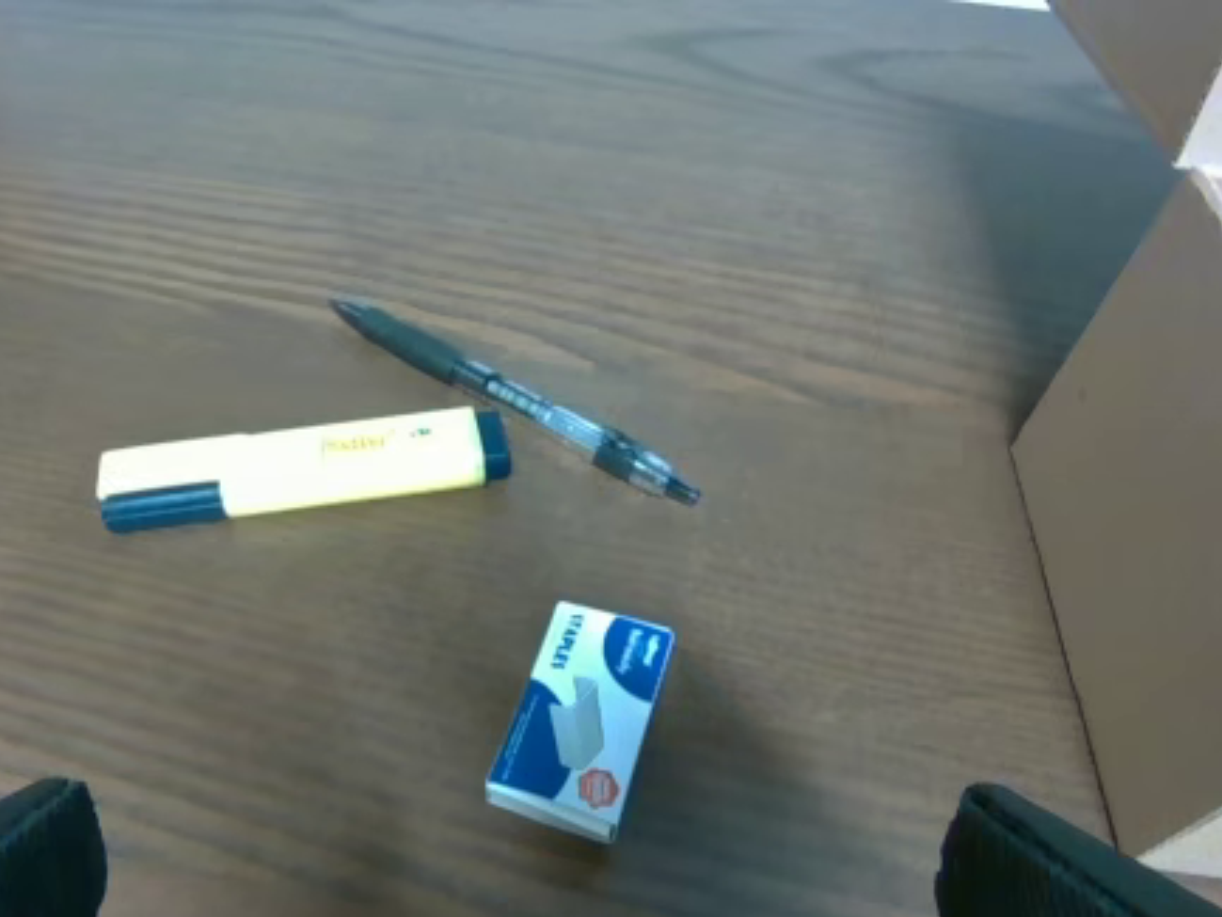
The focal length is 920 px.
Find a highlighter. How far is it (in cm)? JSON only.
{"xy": [241, 475], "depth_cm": 25.9}
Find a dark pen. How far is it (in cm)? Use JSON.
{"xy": [611, 450], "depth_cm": 28.0}
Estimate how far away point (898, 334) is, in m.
0.326
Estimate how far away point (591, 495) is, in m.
0.276
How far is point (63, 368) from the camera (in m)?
0.305
